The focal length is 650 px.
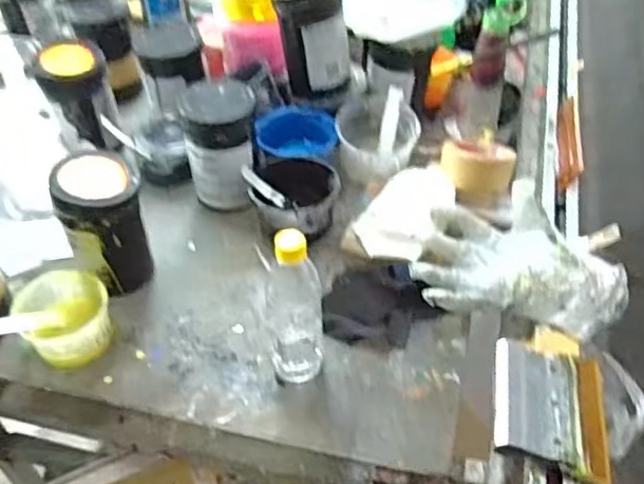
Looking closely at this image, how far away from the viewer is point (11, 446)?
2.863 feet

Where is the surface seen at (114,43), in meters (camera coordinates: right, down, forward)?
(-0.376, -0.354, 1.202)

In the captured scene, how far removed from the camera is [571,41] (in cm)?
137.8

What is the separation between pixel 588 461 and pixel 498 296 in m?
0.240

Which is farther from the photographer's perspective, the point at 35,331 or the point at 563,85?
the point at 563,85

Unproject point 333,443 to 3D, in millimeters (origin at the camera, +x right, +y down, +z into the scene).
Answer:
(13, 237, 745)

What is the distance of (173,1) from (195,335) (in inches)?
32.79

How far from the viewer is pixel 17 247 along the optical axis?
0.978m

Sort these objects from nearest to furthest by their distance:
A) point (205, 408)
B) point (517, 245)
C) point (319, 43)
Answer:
point (205, 408) → point (517, 245) → point (319, 43)

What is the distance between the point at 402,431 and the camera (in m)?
0.741

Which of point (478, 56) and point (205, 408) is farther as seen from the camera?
point (478, 56)

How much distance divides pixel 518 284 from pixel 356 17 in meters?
0.548

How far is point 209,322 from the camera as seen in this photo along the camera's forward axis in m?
0.873

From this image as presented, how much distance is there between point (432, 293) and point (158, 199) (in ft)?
1.624

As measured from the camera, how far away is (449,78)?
1.232m

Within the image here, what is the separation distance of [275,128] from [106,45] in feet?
1.209

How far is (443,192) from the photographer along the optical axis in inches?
38.07

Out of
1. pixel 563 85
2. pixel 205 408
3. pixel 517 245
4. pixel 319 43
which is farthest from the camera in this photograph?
pixel 563 85

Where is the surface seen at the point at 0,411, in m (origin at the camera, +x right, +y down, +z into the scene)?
(-0.439, 0.231, 0.850)

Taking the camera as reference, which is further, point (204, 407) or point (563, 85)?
point (563, 85)

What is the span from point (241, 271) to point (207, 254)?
67 mm

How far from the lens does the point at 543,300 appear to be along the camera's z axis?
2.692 ft

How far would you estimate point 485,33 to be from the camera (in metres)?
1.266
